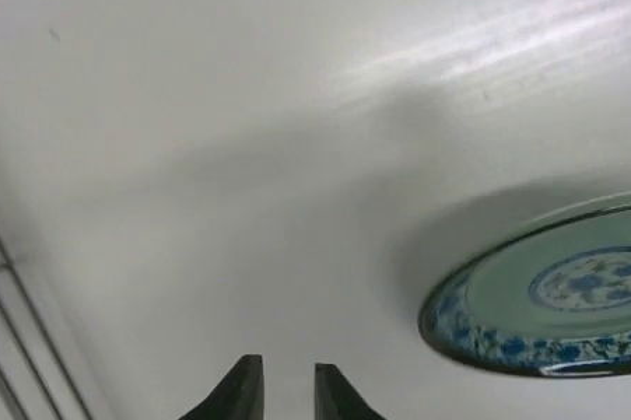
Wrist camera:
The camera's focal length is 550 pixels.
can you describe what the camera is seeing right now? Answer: a pale green plate with a blue decorated rim sits at the right on a shiny white surface. two dark gripper fingertips poke in at the bottom, and there are some thin metal bars at the lower left.
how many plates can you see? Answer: there's just one plate.
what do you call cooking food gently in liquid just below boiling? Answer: simmering
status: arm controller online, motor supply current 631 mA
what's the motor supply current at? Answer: 631 mA
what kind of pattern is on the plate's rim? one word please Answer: floral
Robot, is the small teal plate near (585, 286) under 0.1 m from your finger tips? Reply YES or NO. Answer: NO.
